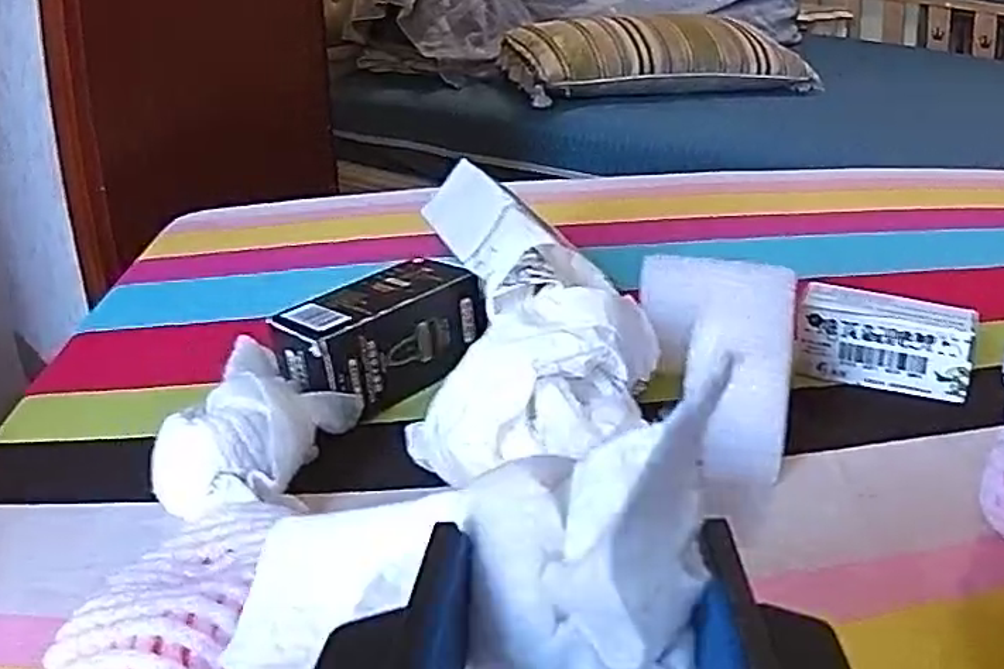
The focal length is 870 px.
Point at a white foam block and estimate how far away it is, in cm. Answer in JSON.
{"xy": [725, 326], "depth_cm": 29.0}
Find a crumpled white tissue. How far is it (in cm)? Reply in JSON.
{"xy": [605, 609], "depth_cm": 10.0}
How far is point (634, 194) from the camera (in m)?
0.594
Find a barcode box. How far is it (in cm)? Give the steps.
Location: (887, 340)
Opposite edges: (878, 389), (891, 296)
Size in the image = sqrt((891 - 878)^2 + (389 - 296)^2) = 94 px
Actual size: about 3.9 cm
Depth = focal length * actual size / size in the image = 870 * 3.9 / 94 = 36.1 cm
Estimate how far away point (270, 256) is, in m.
0.508
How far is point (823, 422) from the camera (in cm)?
32.7
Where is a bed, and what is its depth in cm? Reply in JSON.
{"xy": [866, 115], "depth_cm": 144.1}
